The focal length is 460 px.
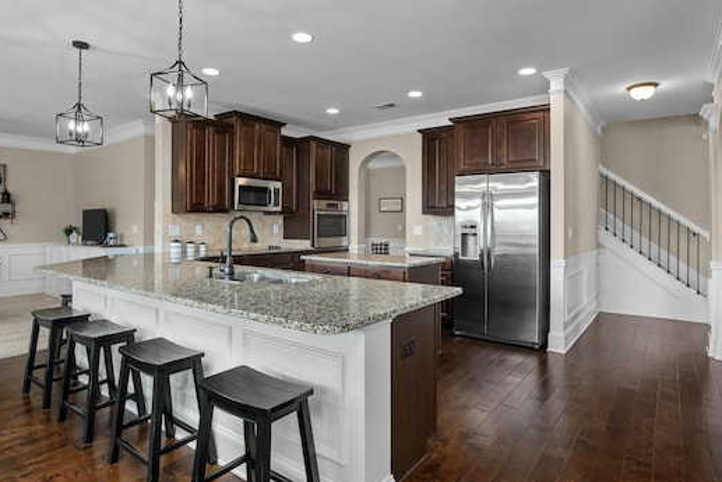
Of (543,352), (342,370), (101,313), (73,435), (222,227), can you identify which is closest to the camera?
(342,370)

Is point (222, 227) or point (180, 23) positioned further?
point (222, 227)

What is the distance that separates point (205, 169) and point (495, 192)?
317 centimetres

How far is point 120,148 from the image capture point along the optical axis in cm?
678

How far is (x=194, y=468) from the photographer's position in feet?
5.80

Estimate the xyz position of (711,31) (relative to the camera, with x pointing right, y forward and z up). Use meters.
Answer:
(2.45, 3.13, 1.46)

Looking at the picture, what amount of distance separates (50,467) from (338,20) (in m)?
3.00

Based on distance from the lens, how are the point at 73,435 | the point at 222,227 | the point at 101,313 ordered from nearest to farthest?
the point at 73,435, the point at 101,313, the point at 222,227

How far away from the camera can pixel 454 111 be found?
5422 mm

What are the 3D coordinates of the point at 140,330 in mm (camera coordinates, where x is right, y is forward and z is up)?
(-1353, 2876, -545)

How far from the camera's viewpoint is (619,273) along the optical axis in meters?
5.91

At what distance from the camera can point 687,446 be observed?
2539mm

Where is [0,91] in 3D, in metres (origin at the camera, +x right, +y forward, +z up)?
(-3.71, 4.73, 1.54)

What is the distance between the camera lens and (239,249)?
5.84 meters

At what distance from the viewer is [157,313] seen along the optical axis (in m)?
2.73

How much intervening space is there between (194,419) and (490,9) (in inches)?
117

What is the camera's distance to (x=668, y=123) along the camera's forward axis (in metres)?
5.98

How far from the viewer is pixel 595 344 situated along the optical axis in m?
4.52

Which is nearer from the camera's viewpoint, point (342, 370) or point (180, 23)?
point (342, 370)

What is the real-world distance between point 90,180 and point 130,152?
4.67ft

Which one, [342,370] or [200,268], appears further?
[200,268]

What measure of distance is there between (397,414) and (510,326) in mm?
2768

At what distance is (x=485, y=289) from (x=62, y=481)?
3684 mm
